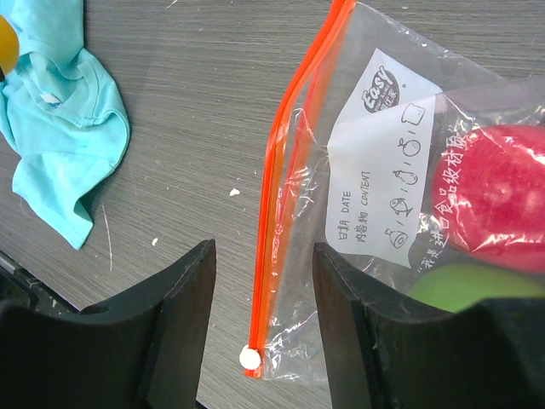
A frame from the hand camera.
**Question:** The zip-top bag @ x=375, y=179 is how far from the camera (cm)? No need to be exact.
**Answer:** around 18 cm

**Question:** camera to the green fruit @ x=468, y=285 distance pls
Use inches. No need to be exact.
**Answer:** around 7 in

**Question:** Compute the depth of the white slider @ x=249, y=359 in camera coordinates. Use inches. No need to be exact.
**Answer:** around 9 in

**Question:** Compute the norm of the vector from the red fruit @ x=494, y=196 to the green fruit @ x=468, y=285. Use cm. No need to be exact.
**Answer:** around 5 cm

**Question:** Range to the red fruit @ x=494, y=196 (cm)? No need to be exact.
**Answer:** around 15 cm

